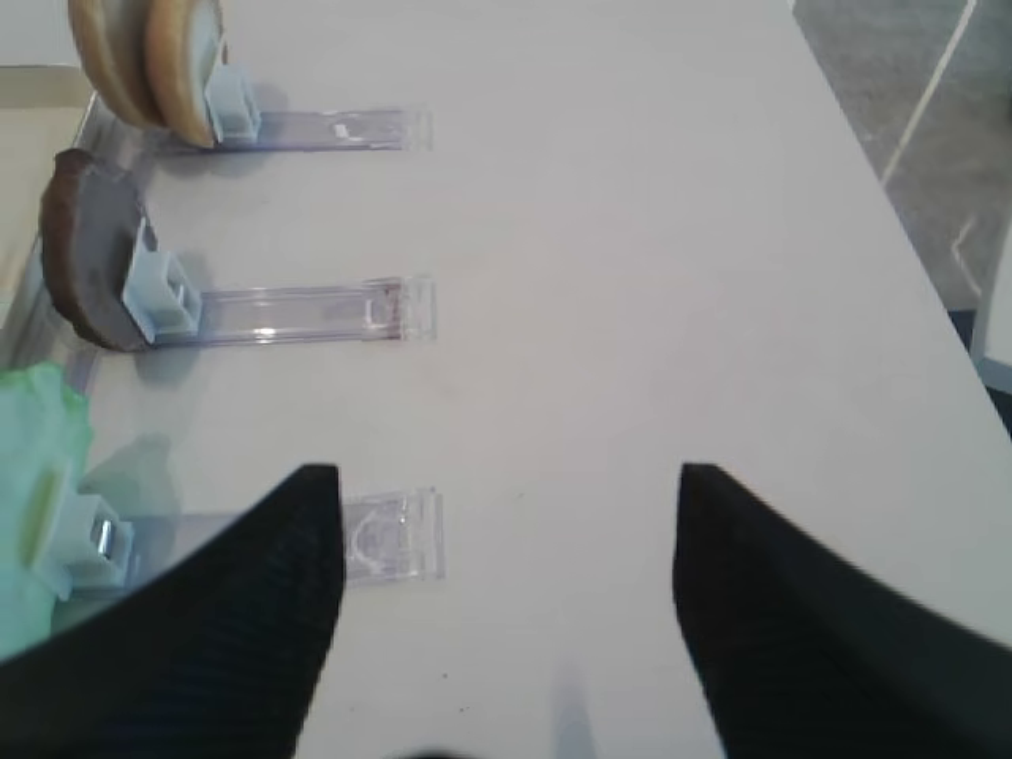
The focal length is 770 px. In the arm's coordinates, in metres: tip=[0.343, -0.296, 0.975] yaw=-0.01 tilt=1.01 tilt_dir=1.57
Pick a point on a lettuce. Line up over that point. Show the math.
Lettuce: pixel (32, 459)
Where the gripper would land: (502, 747)
Gap right in the picture ≈ -0.172 m
Gap up in the picture ≈ 0.083 m
Picture right, in the arm's axes = (cos(yaw), sin(yaw)) = (cos(-0.01), sin(-0.01)) = (1.000, -0.010)
Picture up, in the arm's axes = (-sin(yaw), cos(yaw)) = (0.010, 1.000)
Move = gap right * picture right + gap up * picture up = -0.172 * (1.000, -0.010) + 0.083 * (0.010, 1.000) = (-0.171, 0.085) m
Goal = tip + move = (0.343, -0.296) + (-0.171, 0.085) = (0.172, -0.211) m
Distance to move = sqrt((-0.171)^2 + 0.085^2) = 0.191 m
Lined up before the move (within 0.02 m)? 0.191 >= 0.02, so no
